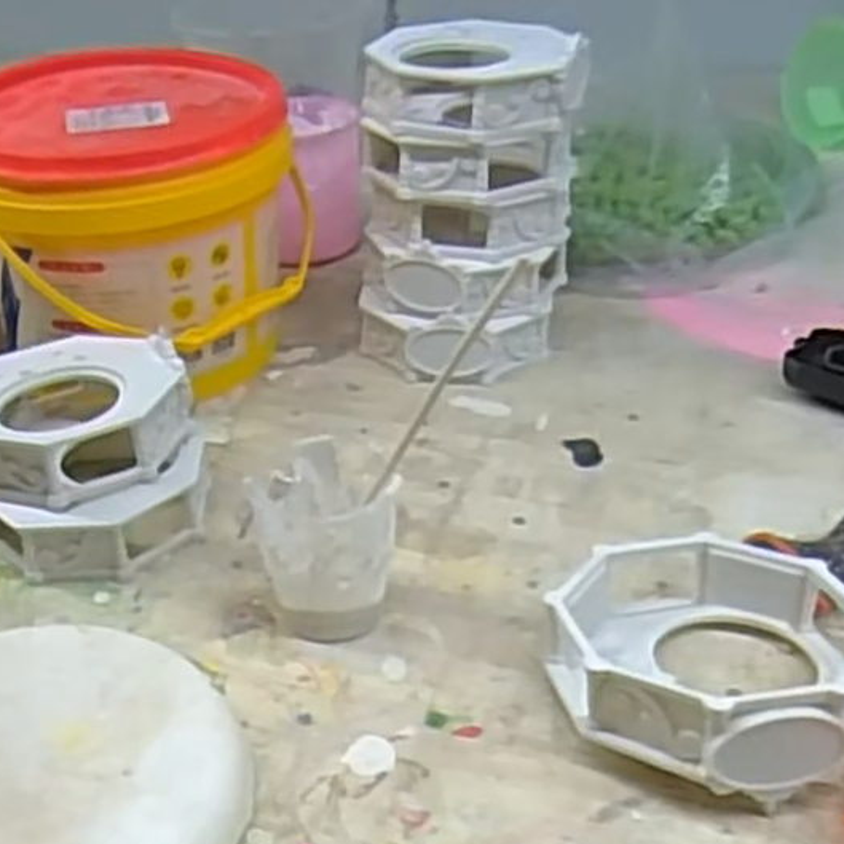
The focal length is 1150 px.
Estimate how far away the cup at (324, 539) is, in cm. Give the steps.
Edges: (324, 435), (325, 642)
Real span ≈ 9.3 cm
Span in the image = √((325 - 324)² + (642 - 435)²) = 207 px
Distance from the camera = focal length × real span / span in the image = 1150 × 9.3 / 207 = 51.7 cm
